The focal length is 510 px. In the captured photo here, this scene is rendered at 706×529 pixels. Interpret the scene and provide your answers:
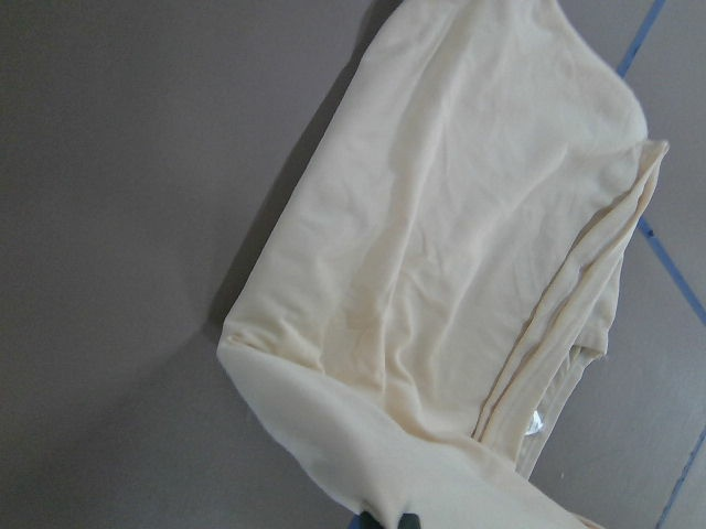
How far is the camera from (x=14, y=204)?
0.20 metres

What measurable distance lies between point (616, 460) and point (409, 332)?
301 mm

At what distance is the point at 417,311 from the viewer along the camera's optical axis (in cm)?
30.4

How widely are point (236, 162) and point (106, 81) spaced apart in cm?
6.3

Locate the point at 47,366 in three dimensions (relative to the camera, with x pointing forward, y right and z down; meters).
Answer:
(0.218, -0.130, 0.042)

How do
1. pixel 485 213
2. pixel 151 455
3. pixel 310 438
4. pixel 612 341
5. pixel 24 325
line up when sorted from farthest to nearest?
pixel 612 341 → pixel 485 213 → pixel 151 455 → pixel 24 325 → pixel 310 438

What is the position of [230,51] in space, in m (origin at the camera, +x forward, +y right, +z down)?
(0.232, -0.056, -0.098)

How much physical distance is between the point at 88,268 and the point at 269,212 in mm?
85

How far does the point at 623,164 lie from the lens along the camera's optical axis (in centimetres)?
38.4

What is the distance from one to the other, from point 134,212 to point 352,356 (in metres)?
0.13

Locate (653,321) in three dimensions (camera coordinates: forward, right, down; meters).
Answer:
(0.458, 0.268, 0.048)

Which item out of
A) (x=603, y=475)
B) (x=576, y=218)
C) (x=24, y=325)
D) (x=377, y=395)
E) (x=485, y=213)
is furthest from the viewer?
(x=603, y=475)

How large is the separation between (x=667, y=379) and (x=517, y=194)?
0.30 metres

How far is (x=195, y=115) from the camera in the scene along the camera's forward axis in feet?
0.75

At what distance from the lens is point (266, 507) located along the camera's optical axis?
0.28 metres

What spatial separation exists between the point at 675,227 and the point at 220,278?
0.40 metres

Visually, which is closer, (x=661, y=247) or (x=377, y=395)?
(x=377, y=395)

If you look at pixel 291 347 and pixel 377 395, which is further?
pixel 377 395

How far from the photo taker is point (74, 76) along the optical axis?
0.668 ft

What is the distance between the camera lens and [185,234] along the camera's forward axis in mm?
237

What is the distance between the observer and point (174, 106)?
22.5cm

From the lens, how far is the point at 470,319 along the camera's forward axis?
332 millimetres

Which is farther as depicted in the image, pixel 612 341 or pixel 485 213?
pixel 612 341
